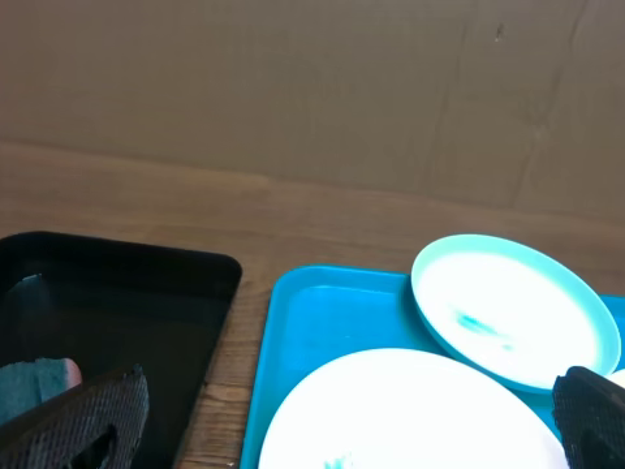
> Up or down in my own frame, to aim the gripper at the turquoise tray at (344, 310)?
Down
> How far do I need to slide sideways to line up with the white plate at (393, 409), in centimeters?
2.9 cm to the right
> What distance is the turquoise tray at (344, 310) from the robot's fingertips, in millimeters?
281 mm
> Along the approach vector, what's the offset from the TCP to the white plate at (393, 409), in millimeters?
138 mm
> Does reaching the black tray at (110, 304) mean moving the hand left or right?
Left
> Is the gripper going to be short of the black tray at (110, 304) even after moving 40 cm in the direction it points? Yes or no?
No
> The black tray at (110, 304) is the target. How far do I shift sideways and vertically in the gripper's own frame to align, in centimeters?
19.3 cm to the left; 12.3 cm down
